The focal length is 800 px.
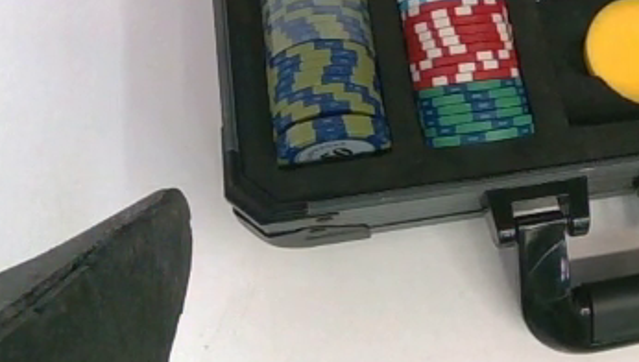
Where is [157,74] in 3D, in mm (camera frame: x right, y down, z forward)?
(-67, -45, 345)

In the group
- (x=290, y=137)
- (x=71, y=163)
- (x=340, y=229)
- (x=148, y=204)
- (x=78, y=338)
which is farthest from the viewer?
(x=71, y=163)

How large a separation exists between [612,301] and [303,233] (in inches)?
4.54

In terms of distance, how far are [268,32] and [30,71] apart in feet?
0.395

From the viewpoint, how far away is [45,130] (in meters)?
0.339

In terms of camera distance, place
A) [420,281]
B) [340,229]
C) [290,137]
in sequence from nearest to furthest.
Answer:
[290,137]
[340,229]
[420,281]

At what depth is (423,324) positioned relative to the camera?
0.307m

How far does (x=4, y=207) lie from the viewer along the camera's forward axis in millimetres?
330

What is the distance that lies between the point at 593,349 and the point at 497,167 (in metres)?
0.081

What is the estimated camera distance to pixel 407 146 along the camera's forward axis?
27.5 cm

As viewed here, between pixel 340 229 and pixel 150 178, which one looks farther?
pixel 150 178

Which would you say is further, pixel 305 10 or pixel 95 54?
pixel 95 54

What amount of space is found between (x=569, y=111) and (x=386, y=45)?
73mm

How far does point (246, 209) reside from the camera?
0.273m

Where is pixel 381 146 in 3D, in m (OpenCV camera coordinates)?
(0.022, -0.012, 0.275)

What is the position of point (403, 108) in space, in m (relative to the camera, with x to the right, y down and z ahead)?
(0.030, -0.026, 0.280)

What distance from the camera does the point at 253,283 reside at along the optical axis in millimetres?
316

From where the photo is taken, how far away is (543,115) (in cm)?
27.7

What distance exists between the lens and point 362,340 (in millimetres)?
307

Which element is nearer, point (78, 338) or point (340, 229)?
point (78, 338)

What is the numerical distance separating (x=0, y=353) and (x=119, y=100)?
26.2cm

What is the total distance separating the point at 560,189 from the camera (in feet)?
0.887

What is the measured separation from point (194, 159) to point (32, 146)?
0.065 metres
